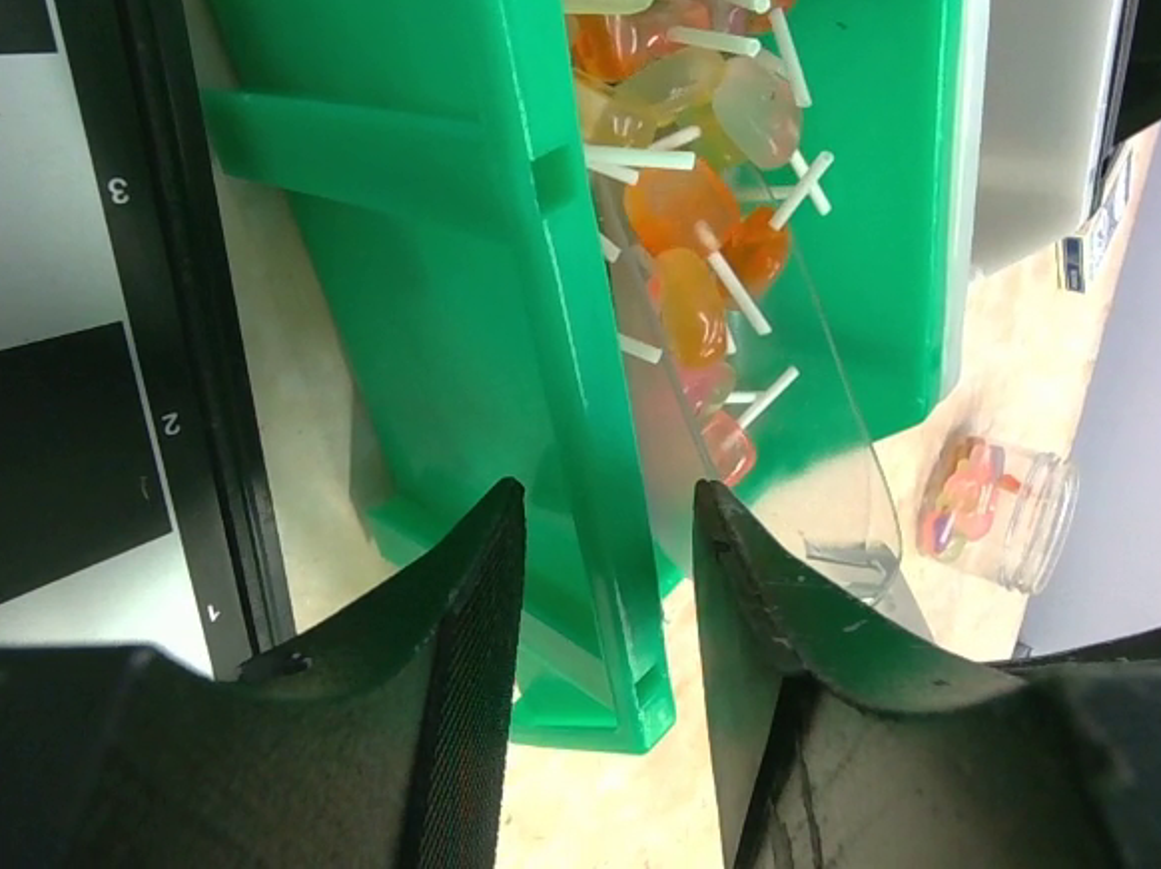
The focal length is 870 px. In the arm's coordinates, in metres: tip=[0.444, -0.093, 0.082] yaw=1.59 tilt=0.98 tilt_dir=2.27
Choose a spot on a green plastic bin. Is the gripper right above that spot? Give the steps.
Green plastic bin: pixel (399, 116)
Spot straight below the gripper: (444, 438)
Offset right in the picture ≈ -0.036 m
Offset up in the picture ≈ 0.065 m
Picture right, in the arm's axes = (cos(yaw), sin(yaw)) = (cos(1.59), sin(1.59)) = (-0.019, 1.000)
Picture up, in the arm's axes = (-sin(yaw), cos(yaw)) = (-1.000, -0.019)
Move = offset right × picture right + offset up × picture up = -0.036 × (-0.019, 1.000) + 0.065 × (-1.000, -0.019) = (-0.064, -0.037) m
New position = tip + move = (0.444, -0.093) + (-0.064, -0.037) = (0.380, -0.130) m
Distance to move = √((-0.064)² + (-0.037)²) = 0.074 m
Lined up (within 0.02 m)? 0.074 ≥ 0.02, so no
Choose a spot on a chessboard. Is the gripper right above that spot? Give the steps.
Chessboard: pixel (12, 491)
Spot straight below the gripper: (444, 438)
Offset right in the picture ≈ -0.076 m
Offset up in the picture ≈ 0.015 m (as if seen from straight overhead; perspective puts the point's pixel below the landing spot)
Picture right, in the arm's axes = (cos(yaw), sin(yaw)) = (cos(1.59), sin(1.59)) = (-0.019, 1.000)
Picture up, in the arm's axes = (-sin(yaw), cos(yaw)) = (-1.000, -0.019)
Move = offset right × picture right + offset up × picture up = -0.076 × (-0.019, 1.000) + 0.015 × (-1.000, -0.019) = (-0.014, -0.076) m
New position = tip + move = (0.444, -0.093) + (-0.014, -0.076) = (0.430, -0.169) m
Distance to move = √((-0.014)² + (-0.076)²) = 0.077 m
Lined up (within 0.02 m)? 0.077 ≥ 0.02, so no
